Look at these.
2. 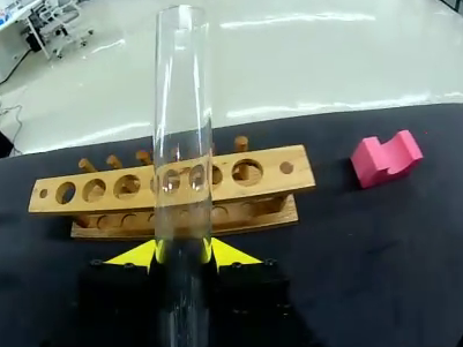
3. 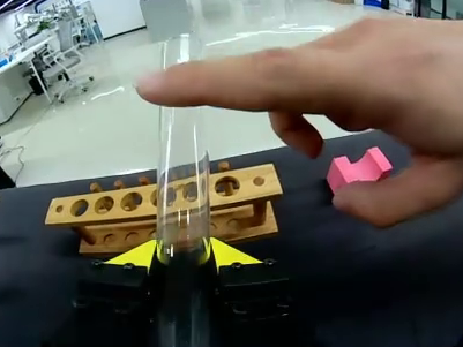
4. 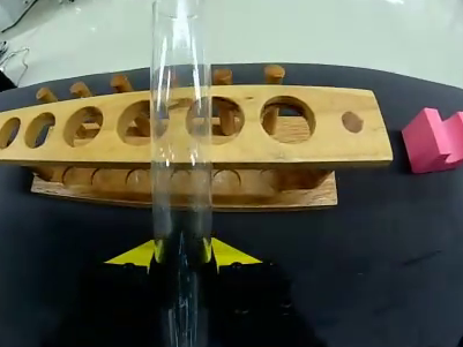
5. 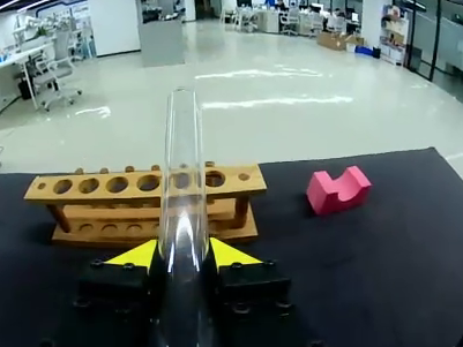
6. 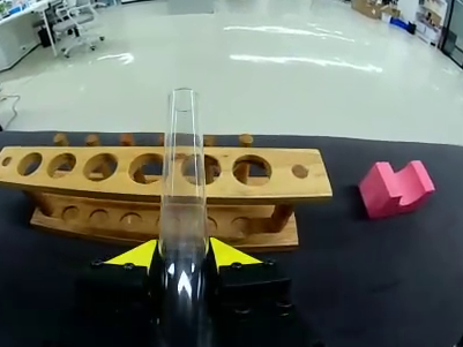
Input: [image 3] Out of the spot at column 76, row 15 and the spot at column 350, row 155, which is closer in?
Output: spot at column 350, row 155
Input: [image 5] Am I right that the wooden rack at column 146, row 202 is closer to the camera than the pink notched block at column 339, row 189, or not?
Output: yes
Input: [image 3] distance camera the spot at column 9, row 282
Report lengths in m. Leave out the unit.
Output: 0.22
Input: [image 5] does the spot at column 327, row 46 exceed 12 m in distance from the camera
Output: no
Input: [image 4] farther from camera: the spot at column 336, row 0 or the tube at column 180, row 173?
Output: spot at column 336, row 0
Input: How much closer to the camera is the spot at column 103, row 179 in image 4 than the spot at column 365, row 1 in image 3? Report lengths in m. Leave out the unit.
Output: 3.84
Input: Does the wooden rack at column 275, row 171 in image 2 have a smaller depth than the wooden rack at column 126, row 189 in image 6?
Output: no
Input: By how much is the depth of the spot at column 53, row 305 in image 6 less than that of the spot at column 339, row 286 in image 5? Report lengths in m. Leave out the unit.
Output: 0.09
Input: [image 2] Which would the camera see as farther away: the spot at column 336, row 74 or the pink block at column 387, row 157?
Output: spot at column 336, row 74
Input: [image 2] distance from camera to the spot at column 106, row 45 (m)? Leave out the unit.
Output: 2.05
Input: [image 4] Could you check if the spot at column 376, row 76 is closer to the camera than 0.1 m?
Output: no
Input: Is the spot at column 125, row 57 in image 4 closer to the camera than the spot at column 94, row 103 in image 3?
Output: yes
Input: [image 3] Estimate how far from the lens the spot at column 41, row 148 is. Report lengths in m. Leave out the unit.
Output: 1.75
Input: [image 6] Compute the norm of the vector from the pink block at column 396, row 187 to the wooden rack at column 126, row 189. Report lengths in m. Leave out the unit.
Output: 0.23
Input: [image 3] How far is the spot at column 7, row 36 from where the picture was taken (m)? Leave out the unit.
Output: 3.15
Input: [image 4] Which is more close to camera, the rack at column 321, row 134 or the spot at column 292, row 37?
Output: rack at column 321, row 134
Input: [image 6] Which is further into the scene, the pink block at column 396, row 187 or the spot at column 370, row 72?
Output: spot at column 370, row 72
